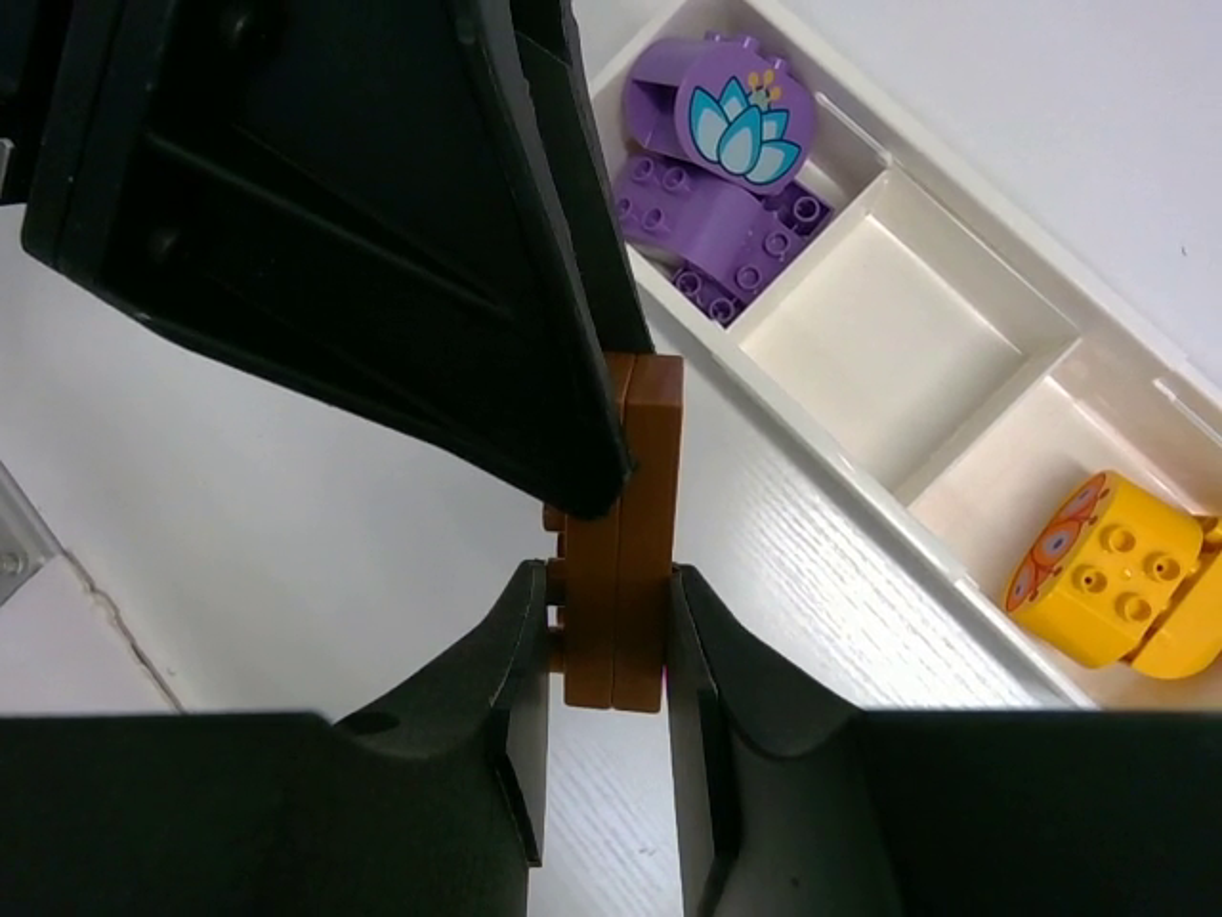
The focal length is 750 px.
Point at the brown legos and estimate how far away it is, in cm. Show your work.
Location: (621, 554)
Endpoints: (555, 526), (673, 535)
Size in pixels = √((673 − 555)² + (535 − 526)²) = 118 px
Real size ≈ 2.1 cm
Distance from the camera = focal length × real size ÷ size in pixels = 750 × 2.1 ÷ 118 = 13.3 cm
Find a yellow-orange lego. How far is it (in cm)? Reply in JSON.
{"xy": [1117, 574], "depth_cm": 24.3}
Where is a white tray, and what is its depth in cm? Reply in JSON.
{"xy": [844, 472], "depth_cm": 23.6}
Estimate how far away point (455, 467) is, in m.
0.31
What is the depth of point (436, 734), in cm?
6.8
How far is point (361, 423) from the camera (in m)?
0.32
